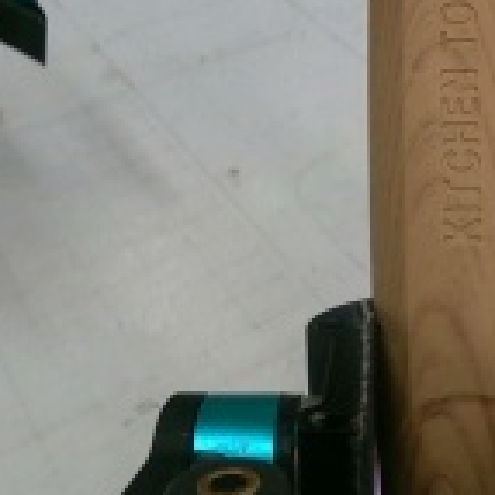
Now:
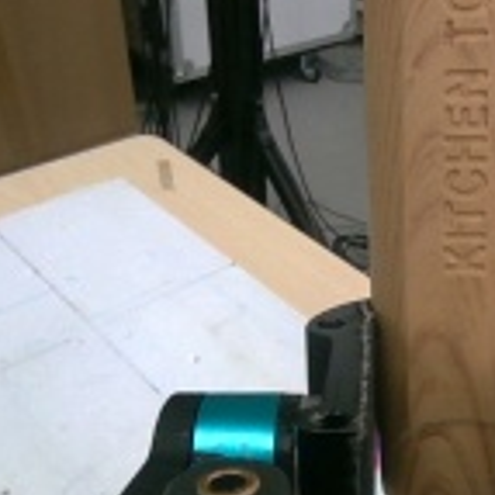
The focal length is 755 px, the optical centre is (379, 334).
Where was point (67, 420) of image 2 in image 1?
[296, 107]
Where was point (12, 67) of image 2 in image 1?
out of view
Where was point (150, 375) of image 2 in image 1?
hidden
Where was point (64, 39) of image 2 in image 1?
out of view
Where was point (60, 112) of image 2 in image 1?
out of view
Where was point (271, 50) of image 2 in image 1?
out of view
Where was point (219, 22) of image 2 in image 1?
out of view
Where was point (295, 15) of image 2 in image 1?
out of view
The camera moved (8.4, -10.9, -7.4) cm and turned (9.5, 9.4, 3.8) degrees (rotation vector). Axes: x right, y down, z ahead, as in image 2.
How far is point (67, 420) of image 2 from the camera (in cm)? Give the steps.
Match in image 1: (296, 107)
Lens distortion: small
Corrected for the turn = (296, 107) rotated by (-9.5, -9.4, -3.8) degrees = (161, 243)
Shift in y = 243 - 420 = -177 px
Pixels from centre = 243 - 334 = -91 px
Depth = (focal length · move down - pixels from centre · move ahead) / shift = (755 · (-10.9) - (-91) · (-7.4)) / (-177) = (-8229.5 - 673.4) / (-177) = -8902.9 / (-177) = 50.3 cm
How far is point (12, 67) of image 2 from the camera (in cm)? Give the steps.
Match in image 1: out of view, so can't triangulate
Depth ≈ 185.4 cm
